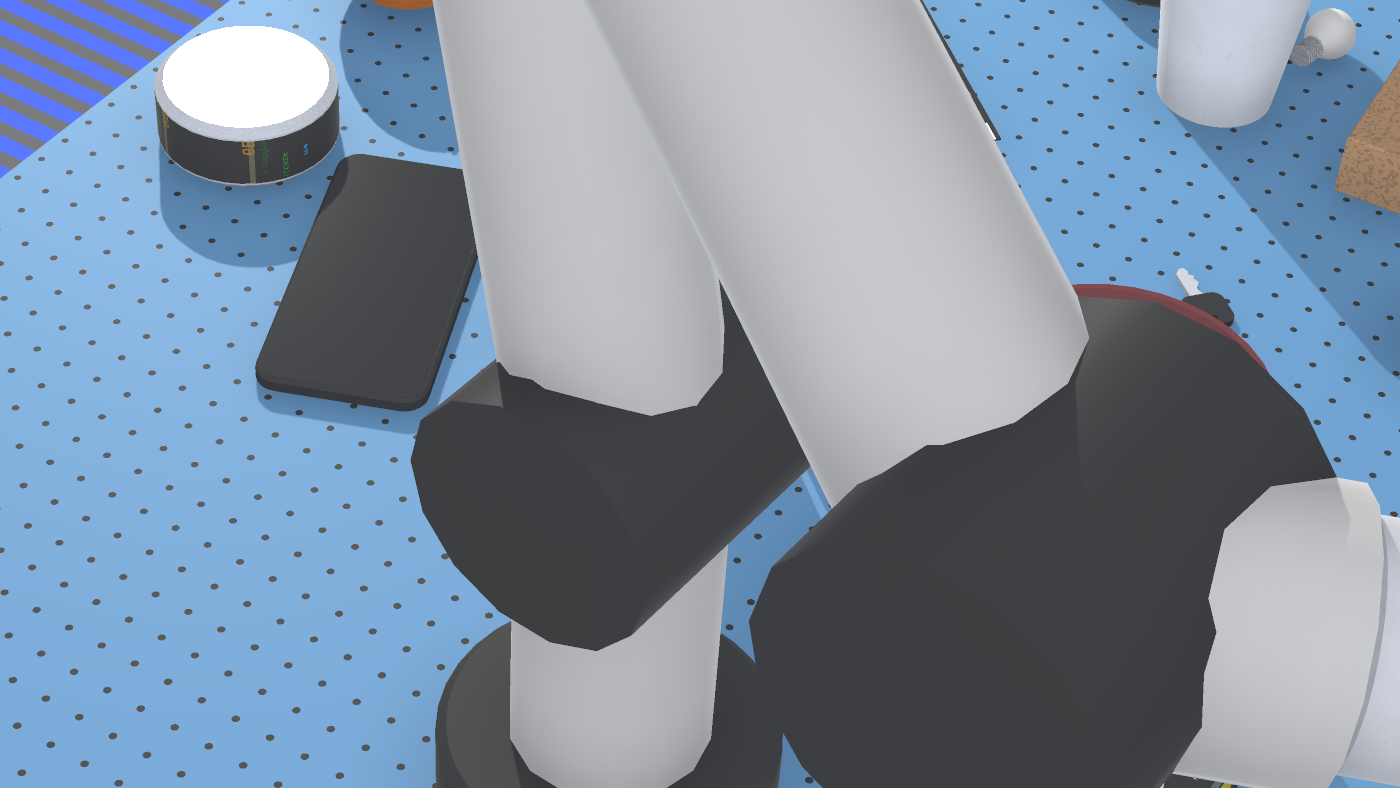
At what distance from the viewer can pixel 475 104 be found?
3.083ft

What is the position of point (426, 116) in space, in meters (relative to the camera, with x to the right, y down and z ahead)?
(-0.131, -0.133, 1.465)

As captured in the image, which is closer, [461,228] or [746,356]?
[746,356]

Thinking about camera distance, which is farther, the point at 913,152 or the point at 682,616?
the point at 682,616

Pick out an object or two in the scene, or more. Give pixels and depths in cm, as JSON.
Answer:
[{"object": "bulb", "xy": [1325, 37], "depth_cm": 151.9}]

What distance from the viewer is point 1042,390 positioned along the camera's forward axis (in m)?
0.714

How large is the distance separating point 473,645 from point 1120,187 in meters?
0.422

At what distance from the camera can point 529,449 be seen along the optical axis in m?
0.992

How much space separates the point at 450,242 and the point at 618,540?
424 mm

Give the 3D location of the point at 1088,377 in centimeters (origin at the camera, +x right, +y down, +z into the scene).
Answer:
(9.1, -0.4, 71.7)

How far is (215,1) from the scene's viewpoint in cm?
286.2

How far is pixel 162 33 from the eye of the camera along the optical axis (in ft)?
9.260

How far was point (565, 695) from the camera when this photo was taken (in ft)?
3.580

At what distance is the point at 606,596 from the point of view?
39.80 inches

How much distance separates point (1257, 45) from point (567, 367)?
0.578 m

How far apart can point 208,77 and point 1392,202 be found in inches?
22.07

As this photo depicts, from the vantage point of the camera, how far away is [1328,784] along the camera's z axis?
0.716 meters

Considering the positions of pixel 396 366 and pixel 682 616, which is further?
pixel 396 366
